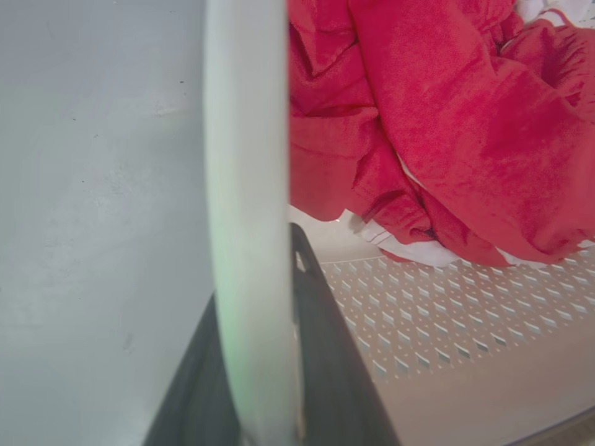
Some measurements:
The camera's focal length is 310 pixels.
At what distance from the camera does the spot at pixel x=528, y=323 appear (cm)? A rough figure will do. Reply in plain English. The spot at pixel x=528, y=323 sits 19 centimeters from the camera.
Which sits in front relative to the camera, the spot at pixel x=363, y=48 or the spot at pixel x=72, y=415? Reply in plain English. The spot at pixel x=363, y=48 and the spot at pixel x=72, y=415 differ in depth, and the closer of them is the spot at pixel x=363, y=48.
Report the point-to-point distance between the spot at pixel x=528, y=323 and the spot at pixel x=161, y=75. Use cm. A rough figure will do. Reply in plain English. The real-world distance between the spot at pixel x=528, y=323 and the spot at pixel x=161, y=75 is approximately 28 centimeters.
Depth of the spot at pixel x=151, y=96 from the viewer (cm)? A rough figure will do. Reply in plain English. The z-distance from the camera to the spot at pixel x=151, y=96 is 19 centimeters.
So which is further, the spot at pixel x=340, y=136 or the spot at pixel x=72, y=236? Reply in plain English. Of the spot at pixel x=340, y=136 and the spot at pixel x=72, y=236, the more distant from the viewpoint is the spot at pixel x=72, y=236.
